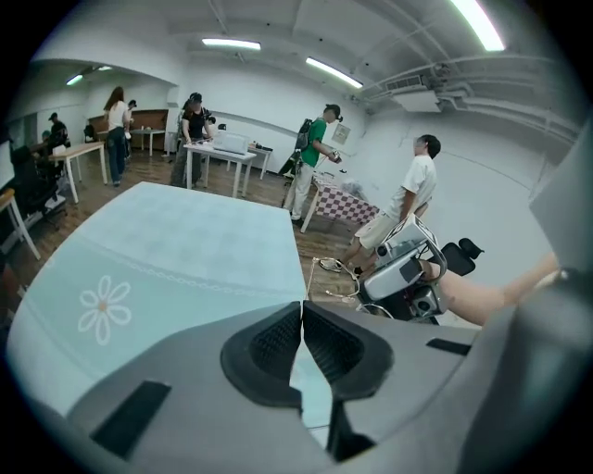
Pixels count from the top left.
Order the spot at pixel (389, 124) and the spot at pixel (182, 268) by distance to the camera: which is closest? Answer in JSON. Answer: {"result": "spot at pixel (182, 268)"}
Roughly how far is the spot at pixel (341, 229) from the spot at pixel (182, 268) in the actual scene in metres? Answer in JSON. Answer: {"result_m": 2.78}
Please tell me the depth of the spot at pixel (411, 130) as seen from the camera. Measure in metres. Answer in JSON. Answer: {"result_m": 2.13}
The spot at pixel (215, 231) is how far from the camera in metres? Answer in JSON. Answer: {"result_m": 0.40}
